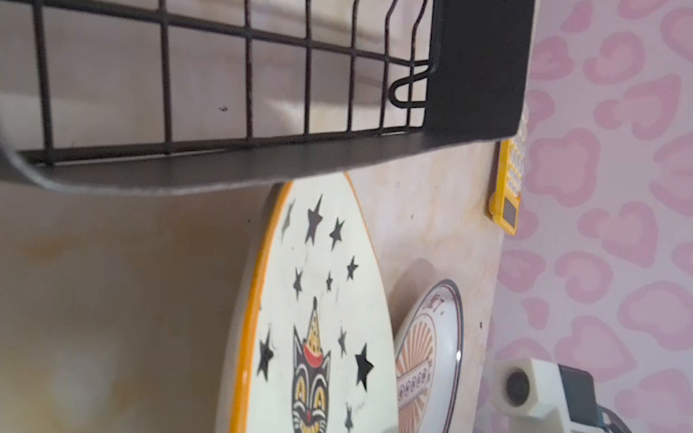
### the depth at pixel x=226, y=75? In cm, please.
approximately 17.2 cm

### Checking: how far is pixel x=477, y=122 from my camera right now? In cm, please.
approximately 30.1 cm

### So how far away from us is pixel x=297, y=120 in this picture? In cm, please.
approximately 21.9 cm

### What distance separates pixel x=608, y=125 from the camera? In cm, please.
approximately 69.0 cm

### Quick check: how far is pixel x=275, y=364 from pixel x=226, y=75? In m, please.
approximately 0.096 m

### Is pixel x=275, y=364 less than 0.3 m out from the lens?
yes

